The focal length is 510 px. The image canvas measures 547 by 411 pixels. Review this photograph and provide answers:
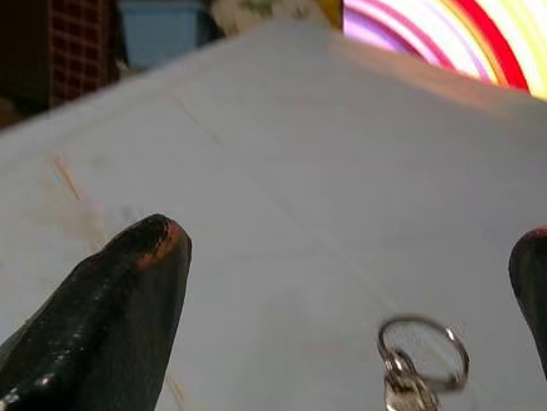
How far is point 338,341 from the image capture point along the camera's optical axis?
8.13 inches

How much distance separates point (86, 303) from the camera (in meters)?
0.068

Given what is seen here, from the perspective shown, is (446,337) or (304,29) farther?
(304,29)

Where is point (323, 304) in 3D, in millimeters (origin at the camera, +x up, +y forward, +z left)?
(-43, 224, -22)

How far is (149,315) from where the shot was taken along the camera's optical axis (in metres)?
0.080

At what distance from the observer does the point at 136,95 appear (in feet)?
1.259

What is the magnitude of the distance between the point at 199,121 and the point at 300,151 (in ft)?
0.245

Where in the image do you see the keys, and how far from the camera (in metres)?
(426, 387), 0.192 metres

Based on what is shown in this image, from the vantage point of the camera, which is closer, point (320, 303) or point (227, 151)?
point (320, 303)

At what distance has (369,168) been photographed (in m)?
0.352

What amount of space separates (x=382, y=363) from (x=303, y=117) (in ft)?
0.820

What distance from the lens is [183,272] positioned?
0.332 feet

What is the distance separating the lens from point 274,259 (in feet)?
0.803

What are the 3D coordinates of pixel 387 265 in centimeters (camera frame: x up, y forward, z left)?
(-3.0, 25.6, -5.8)

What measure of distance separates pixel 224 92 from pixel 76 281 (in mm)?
367

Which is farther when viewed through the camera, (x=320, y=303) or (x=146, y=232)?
(x=320, y=303)

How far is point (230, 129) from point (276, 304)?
17.7 cm

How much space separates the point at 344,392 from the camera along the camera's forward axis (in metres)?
0.185
